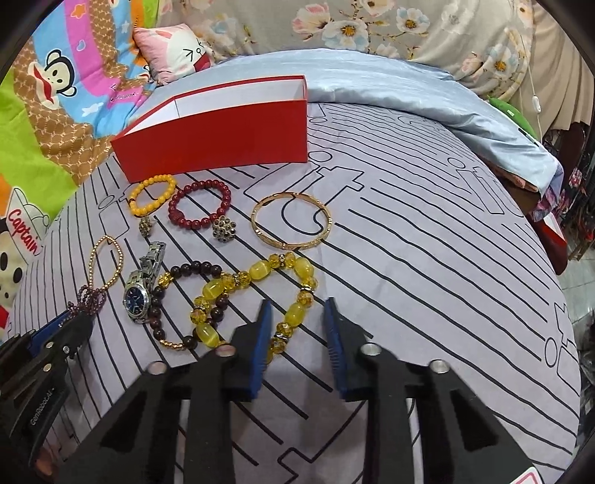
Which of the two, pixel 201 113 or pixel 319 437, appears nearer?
pixel 319 437

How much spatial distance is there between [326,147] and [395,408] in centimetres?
24.8

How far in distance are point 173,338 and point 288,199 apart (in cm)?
13.5

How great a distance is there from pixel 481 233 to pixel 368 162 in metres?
0.13

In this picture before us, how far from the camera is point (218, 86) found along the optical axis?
0.29 metres

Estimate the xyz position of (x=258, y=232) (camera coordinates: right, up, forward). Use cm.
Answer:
(-2.9, 1.3, 16.3)

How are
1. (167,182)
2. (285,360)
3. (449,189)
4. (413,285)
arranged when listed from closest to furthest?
(285,360), (413,285), (449,189), (167,182)

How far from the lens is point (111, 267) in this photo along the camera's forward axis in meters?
0.15

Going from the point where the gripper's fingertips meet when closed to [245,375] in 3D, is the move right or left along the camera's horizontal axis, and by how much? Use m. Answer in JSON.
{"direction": "left", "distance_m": 0.019}

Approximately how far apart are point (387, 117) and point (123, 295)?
409 millimetres

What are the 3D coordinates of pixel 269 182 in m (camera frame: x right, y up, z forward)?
(-0.026, 0.061, 0.200)

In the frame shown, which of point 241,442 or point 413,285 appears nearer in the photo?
point 241,442

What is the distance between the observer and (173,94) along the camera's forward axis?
0.42 meters

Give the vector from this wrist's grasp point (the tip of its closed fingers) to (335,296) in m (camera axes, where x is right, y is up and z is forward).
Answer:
(0.020, 0.010, 0.003)

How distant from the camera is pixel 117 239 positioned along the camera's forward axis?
168mm

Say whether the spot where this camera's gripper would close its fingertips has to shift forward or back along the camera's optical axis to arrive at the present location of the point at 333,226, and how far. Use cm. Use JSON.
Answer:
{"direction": "forward", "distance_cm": 3.7}

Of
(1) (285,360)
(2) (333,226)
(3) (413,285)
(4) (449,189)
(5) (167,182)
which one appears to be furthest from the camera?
(5) (167,182)

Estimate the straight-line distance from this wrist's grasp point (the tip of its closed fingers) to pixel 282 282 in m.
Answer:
0.02

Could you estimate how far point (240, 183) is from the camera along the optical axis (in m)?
0.20

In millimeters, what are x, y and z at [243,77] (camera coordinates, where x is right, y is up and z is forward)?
(-140, 438, 451)

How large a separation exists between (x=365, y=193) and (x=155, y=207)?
0.20 metres

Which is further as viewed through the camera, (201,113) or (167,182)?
(167,182)

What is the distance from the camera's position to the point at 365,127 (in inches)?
11.04

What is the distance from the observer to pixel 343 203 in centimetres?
18.1

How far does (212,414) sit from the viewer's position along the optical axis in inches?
1.88

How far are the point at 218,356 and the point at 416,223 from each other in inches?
6.40

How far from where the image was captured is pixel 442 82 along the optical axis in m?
0.64
